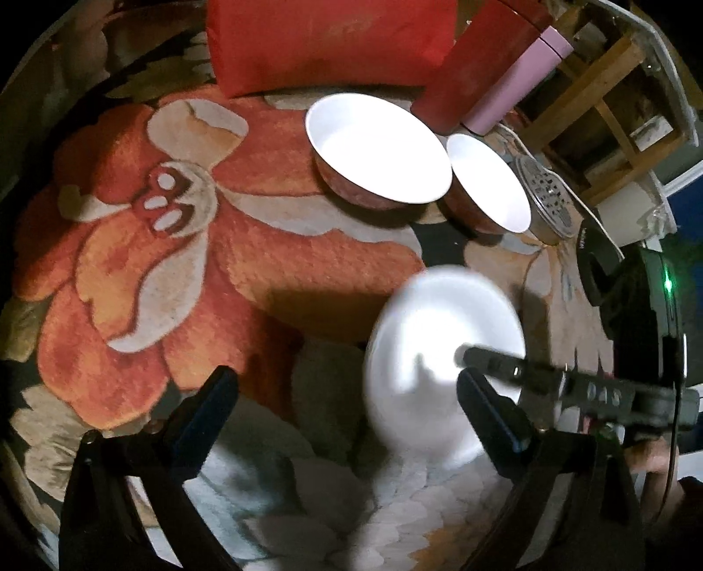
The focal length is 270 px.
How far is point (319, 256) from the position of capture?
0.603ft

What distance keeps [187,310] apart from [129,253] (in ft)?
0.21

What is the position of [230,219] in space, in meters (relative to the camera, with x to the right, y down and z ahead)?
(-0.082, -0.050, 0.169)

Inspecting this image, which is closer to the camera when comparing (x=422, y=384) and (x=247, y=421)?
(x=247, y=421)

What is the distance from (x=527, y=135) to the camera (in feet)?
1.14

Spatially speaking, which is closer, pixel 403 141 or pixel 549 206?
pixel 403 141

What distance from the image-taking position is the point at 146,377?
123 millimetres

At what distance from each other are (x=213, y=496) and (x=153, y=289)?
135 mm

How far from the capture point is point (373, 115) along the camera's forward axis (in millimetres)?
191

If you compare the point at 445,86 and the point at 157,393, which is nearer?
the point at 157,393

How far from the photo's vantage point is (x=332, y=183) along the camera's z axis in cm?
17.1

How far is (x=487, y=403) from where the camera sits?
83 mm

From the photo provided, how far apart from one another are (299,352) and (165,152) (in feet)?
0.64

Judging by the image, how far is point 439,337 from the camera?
0.18m

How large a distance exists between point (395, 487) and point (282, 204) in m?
0.22

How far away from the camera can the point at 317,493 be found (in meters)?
0.14

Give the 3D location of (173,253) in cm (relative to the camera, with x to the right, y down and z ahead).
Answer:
(-11.6, -2.6, 14.9)

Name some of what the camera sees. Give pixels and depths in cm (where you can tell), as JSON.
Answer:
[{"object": "red cylinder", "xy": [480, 66]}, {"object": "floral tabletop", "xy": [220, 272], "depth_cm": 15.8}, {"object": "small bowl", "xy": [490, 189], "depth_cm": 24.2}, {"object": "pink bottle", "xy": [522, 79]}, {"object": "red cushion", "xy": [326, 38]}, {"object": "large bowl", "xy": [379, 149], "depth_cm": 20.6}]
